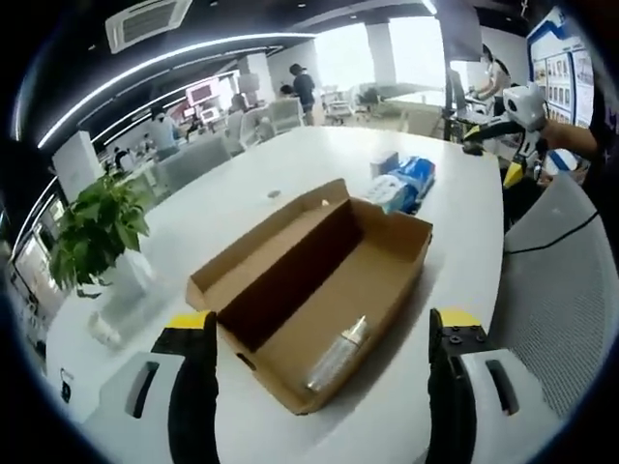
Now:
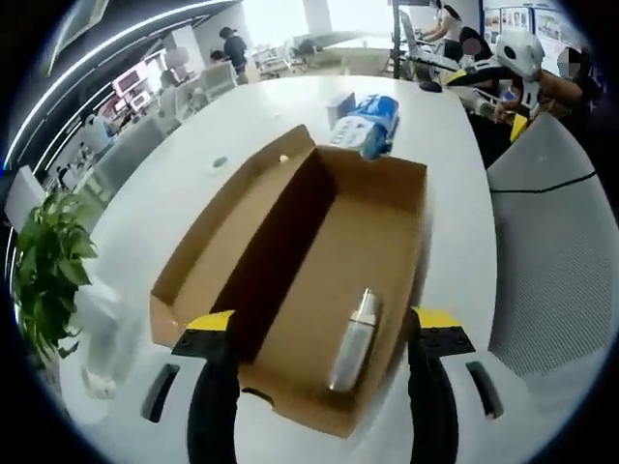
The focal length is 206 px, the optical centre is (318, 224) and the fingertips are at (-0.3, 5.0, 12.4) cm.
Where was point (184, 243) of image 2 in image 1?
[227, 250]
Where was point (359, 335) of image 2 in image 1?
[344, 350]
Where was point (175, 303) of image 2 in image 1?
[206, 292]
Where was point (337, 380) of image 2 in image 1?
[315, 379]
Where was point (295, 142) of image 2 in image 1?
[334, 191]
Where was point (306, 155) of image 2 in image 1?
[339, 203]
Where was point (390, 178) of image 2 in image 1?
[401, 231]
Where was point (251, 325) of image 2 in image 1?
[260, 325]
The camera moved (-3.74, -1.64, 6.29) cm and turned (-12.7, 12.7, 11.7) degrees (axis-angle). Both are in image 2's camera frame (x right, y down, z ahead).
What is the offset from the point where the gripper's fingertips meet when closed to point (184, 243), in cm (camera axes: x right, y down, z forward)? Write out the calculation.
Match in image 1: (227, 250)
Lens distortion: too large to triangulate
Depth ≈ 26.6 cm
Right of the camera ≈ -20.6 cm
Down from the camera ≈ 2.9 cm
Offset = (right, down, depth) - fingertips = (-20.6, 2.9, 26.6) - (-0.3, 5.0, 12.4) = (-20.3, -2.1, 14.2) cm
Between the fingers? no
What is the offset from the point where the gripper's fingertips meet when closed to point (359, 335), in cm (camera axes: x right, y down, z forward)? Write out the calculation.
Match in image 1: (344, 350)
Lens distortion: too large to triangulate
Depth ≈ 18.2 cm
Right of the camera ≈ 4.1 cm
Down from the camera ≈ 11.2 cm
Offset = (right, down, depth) - fingertips = (4.1, 11.2, 18.2) - (-0.3, 5.0, 12.4) = (4.4, 6.2, 5.8) cm
Between the fingers? no
